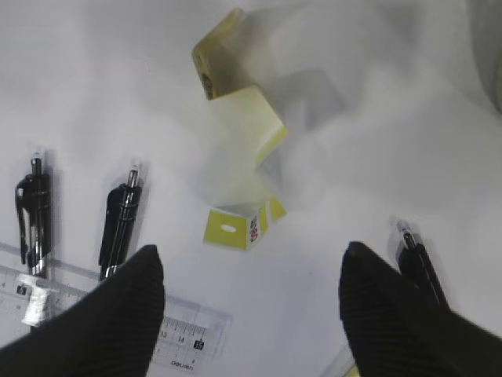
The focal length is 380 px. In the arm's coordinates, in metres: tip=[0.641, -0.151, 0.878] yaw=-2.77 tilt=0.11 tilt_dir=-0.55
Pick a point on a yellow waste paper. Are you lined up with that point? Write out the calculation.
Yellow waste paper: at (239, 157)
Where the gripper would land: (256, 168)
Gap right in the image ≈ -0.009 m
Gap up in the image ≈ 0.005 m
Image right, in the arm's axes = (cos(yaw), sin(yaw)) = (cos(-2.77), sin(-2.77)) = (-0.932, -0.363)
Image up, in the arm's axes = (-sin(yaw), cos(yaw)) = (0.363, -0.932)
Move = gap right × image right + gap up × image up = -0.009 × (-0.932, -0.363) + 0.005 × (0.363, -0.932) = (0.010, -0.001) m
Target = tip + move = (0.641, -0.151) + (0.010, -0.001) = (0.651, -0.152) m
Length of the move = √(0.010² + (-0.001)²) = 0.010 m
Lined up (within 0.02 m)? 0.010 < 0.02, so yes
